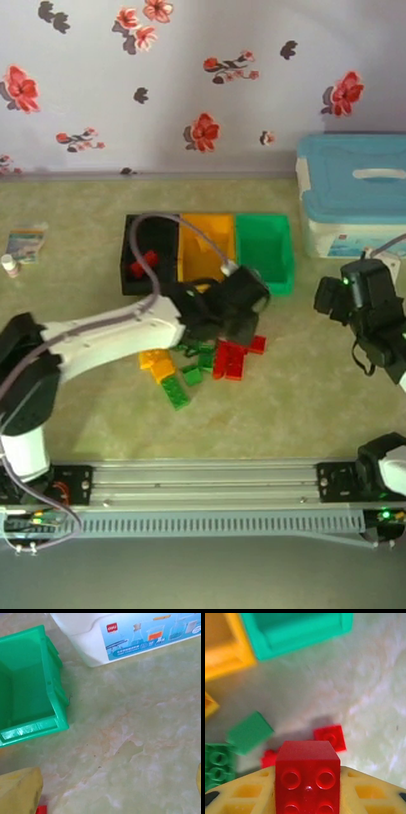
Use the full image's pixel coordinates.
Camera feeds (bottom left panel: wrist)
- gripper tip distance to the green bin at [18, 685] (inches): 13.4
